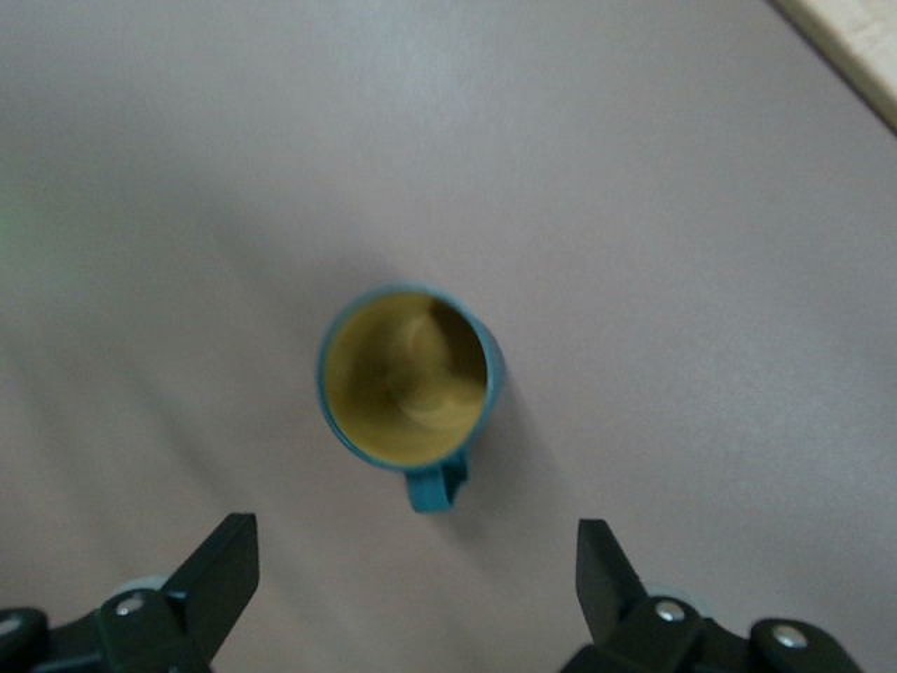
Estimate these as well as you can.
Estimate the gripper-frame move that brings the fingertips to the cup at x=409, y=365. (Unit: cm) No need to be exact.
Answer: 2 cm left / 3 cm up / 17 cm forward
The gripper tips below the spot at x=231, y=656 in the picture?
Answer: no
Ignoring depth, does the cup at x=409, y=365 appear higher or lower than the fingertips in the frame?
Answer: higher
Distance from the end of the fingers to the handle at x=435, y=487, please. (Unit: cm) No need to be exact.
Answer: 9 cm
